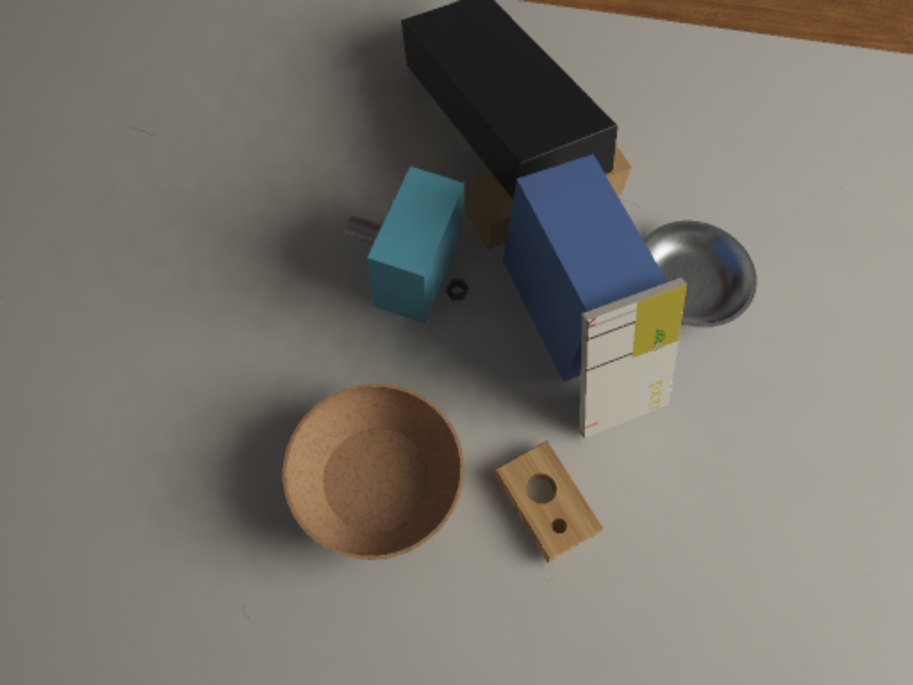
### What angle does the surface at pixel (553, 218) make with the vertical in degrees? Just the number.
90

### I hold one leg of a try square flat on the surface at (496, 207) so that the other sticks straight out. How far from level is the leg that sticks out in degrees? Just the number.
90

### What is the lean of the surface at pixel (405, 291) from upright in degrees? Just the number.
0

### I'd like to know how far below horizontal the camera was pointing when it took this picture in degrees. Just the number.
65

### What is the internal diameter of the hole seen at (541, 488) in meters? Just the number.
0.02

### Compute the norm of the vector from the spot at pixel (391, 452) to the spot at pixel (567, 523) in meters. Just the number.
0.11

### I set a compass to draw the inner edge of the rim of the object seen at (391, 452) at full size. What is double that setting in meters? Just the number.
0.10

